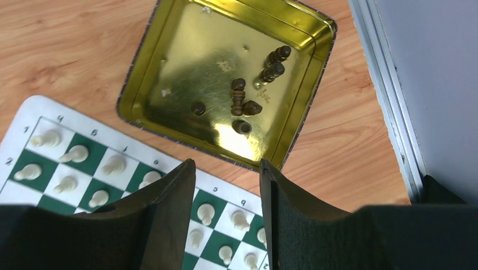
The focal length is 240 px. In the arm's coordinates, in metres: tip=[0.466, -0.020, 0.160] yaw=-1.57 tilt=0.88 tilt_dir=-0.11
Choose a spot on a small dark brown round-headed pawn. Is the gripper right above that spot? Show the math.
Small dark brown round-headed pawn: pixel (251, 108)
Where the gripper would land: (217, 152)
Gap right in the picture ≈ 0.034 m
Gap up in the picture ≈ 0.047 m
Picture right, in the arm's axes = (cos(yaw), sin(yaw)) = (cos(-1.57), sin(-1.57)) = (0.001, -1.000)
Picture up, in the arm's axes = (-sin(yaw), cos(yaw)) = (1.000, 0.001)
Move = gap right * picture right + gap up * picture up = 0.034 * (0.001, -1.000) + 0.047 * (1.000, 0.001) = (0.047, -0.034) m
Goal = tip + move = (0.466, -0.020) + (0.047, -0.034) = (0.513, -0.054) m
Distance to move = sqrt(0.047^2 + (-0.034)^2) = 0.058 m
Lined up (within 0.02 m)? 0.058 >= 0.02, so no
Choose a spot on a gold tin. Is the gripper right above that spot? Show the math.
Gold tin: pixel (211, 39)
Where the gripper would land: (217, 152)
Gap right in the picture ≈ -0.007 m
Gap up in the picture ≈ 0.128 m
Picture right, in the arm's axes = (cos(yaw), sin(yaw)) = (cos(-1.57), sin(-1.57)) = (0.001, -1.000)
Picture up, in the arm's axes = (-sin(yaw), cos(yaw)) = (1.000, 0.001)
Move = gap right * picture right + gap up * picture up = -0.007 * (0.001, -1.000) + 0.128 * (1.000, 0.001) = (0.128, 0.007) m
Goal = tip + move = (0.466, -0.020) + (0.128, 0.007) = (0.594, -0.013) m
Distance to move = sqrt(0.128^2 + 0.007^2) = 0.128 m
Lined up (within 0.02 m)? 0.128 >= 0.02, so no
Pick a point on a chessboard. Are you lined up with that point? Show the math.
Chessboard: pixel (63, 177)
Where the gripper would land: (217, 152)
Gap right in the picture ≈ -0.166 m
Gap up in the picture ≈ -0.027 m
Picture right, in the arm's axes = (cos(yaw), sin(yaw)) = (cos(-1.57), sin(-1.57)) = (0.001, -1.000)
Picture up, in the arm's axes = (-sin(yaw), cos(yaw)) = (1.000, 0.001)
Move = gap right * picture right + gap up * picture up = -0.166 * (0.001, -1.000) + (-0.027) * (1.000, 0.001) = (-0.027, 0.166) m
Goal = tip + move = (0.466, -0.020) + (-0.027, 0.166) = (0.439, 0.146) m
Distance to move = sqrt((-0.027)^2 + 0.166^2) = 0.168 m
Lined up (within 0.02 m)? 0.168 >= 0.02, so no
